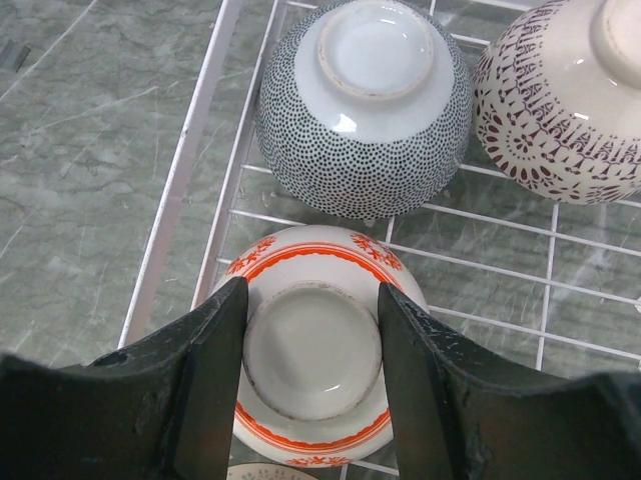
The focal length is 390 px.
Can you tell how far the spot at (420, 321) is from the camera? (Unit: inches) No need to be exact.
4 inches
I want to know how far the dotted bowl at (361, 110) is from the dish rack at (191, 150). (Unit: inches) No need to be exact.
3 inches
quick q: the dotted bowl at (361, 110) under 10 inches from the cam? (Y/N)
Y
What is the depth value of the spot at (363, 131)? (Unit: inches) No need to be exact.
7 inches
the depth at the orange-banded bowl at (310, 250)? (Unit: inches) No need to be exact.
6 inches
